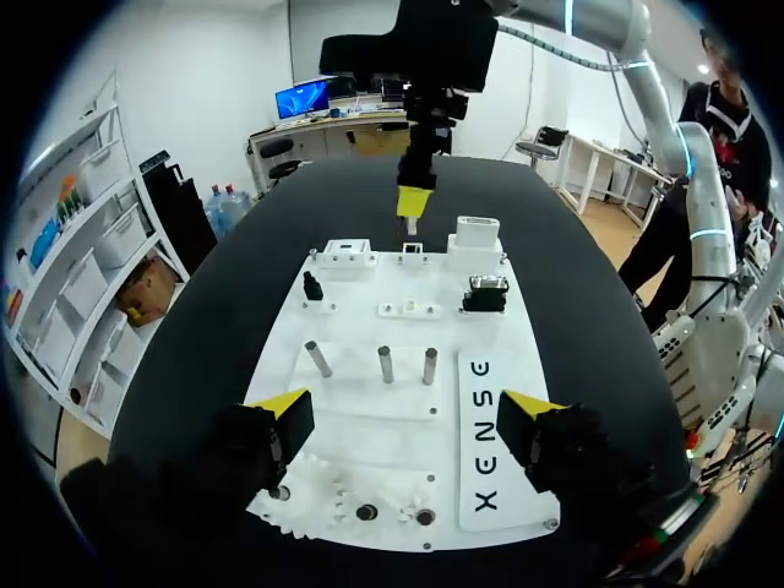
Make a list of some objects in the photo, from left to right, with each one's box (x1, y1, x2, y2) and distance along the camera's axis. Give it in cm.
1. white assembly board: [245, 252, 560, 552], 15.5 cm
2. black office chair: [258, 138, 301, 187], 172.6 cm
3. computer monitor: [276, 81, 330, 119], 208.2 cm
4. black connector: [304, 272, 323, 301], 23.1 cm
5. metal peg: [305, 341, 332, 377], 16.5 cm
6. metal peg: [377, 345, 394, 383], 16.3 cm
7. metal peg: [423, 348, 437, 386], 16.0 cm
8. white connector block: [447, 217, 503, 274], 26.9 cm
9. black office chair: [516, 126, 568, 170], 144.8 cm

